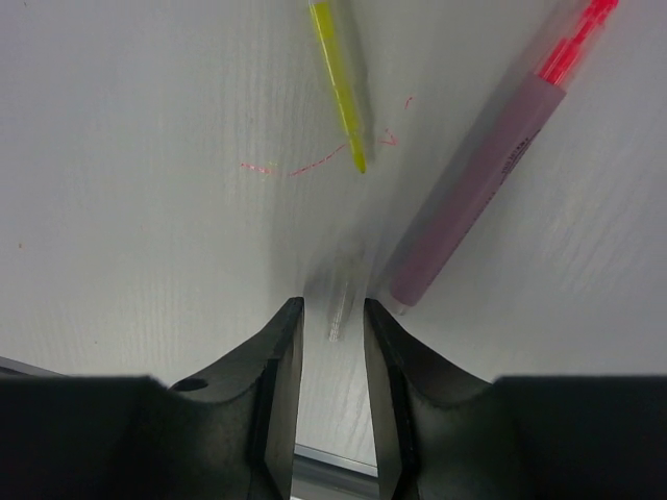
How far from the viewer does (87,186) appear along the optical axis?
0.488ft

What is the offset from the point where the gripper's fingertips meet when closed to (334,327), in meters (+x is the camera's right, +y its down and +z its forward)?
(0.000, 0.009, 0.009)

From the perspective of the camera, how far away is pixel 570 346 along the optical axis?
0.14 m

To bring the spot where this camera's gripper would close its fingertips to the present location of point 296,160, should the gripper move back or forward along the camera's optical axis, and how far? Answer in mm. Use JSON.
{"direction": "back", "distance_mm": 20}

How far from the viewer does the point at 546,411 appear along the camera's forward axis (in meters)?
0.03

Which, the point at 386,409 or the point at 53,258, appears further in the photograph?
the point at 53,258

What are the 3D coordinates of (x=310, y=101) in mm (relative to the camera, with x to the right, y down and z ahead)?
(-8, -45, 119)

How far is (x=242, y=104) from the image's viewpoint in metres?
0.12

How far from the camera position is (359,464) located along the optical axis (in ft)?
0.65

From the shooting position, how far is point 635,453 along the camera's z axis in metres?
0.03

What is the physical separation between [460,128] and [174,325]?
13.7cm

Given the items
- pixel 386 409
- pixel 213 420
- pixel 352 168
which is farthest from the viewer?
pixel 352 168

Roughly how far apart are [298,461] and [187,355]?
0.08 meters

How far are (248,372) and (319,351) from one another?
8.7cm

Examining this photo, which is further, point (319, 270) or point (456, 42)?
point (319, 270)

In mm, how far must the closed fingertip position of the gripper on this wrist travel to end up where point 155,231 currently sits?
72

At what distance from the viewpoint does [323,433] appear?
0.19 metres

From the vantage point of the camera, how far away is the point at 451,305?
144mm

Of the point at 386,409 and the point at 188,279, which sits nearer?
the point at 386,409

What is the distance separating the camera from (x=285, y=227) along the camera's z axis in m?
0.14

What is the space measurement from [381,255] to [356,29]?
0.226 ft

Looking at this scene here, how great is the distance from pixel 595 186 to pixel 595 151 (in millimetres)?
10

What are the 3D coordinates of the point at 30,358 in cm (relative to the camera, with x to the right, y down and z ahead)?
(-15.7, 5.4, 20.7)

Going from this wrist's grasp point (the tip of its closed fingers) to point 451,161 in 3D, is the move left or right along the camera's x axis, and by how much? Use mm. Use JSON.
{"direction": "right", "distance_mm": 35}

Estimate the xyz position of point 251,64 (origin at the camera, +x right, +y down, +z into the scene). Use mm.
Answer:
(-25, -55, 117)

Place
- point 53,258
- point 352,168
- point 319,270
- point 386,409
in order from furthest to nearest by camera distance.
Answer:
point 53,258 → point 319,270 → point 352,168 → point 386,409
